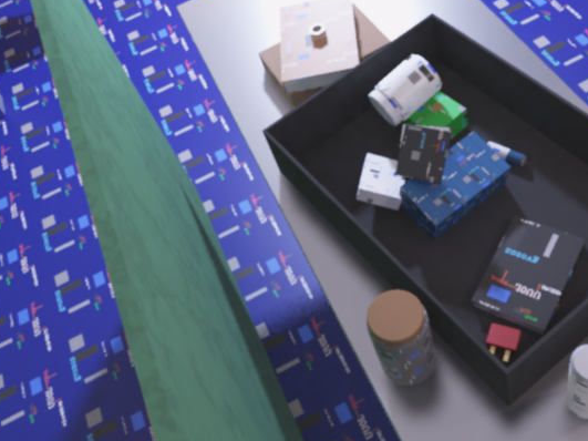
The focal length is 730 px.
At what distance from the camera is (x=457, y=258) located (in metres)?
1.181

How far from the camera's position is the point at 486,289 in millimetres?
1115

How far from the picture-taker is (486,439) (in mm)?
1018

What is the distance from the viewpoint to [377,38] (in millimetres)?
1456

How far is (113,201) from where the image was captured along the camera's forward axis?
2.947 feet

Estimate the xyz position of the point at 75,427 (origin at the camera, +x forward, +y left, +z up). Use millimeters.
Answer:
(1916, 551, -522)

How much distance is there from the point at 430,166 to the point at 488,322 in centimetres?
26.1

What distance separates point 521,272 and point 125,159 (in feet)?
2.101

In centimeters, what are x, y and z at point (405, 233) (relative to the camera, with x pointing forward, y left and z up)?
(123.3, -19.0, -2.2)

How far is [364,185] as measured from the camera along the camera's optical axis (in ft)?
3.997

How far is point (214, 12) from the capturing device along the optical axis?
1706 millimetres

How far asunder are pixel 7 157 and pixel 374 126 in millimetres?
1638

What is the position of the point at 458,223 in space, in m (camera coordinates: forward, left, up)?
(1.217, -0.278, -0.005)

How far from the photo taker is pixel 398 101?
49.37 inches

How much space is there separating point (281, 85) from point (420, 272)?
50.1 centimetres

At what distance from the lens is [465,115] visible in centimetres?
130.3
